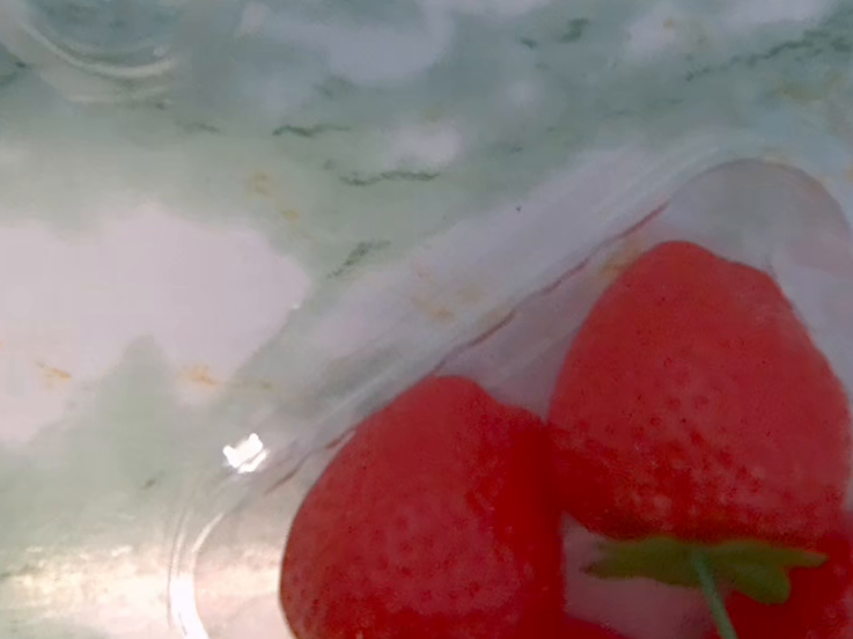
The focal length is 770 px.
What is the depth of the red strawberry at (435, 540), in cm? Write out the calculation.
Actual size ≈ 3.6 cm
Edge pixels: (320, 477), (561, 610)
Size in the image = √((561 − 320)² + (610 − 477)²) = 275 px
Depth = focal length × actual size ÷ size in the image = 770 × 3.6 ÷ 275 = 10.1 cm
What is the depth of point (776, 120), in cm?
12.3
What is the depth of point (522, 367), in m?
0.128
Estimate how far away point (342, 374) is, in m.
0.129
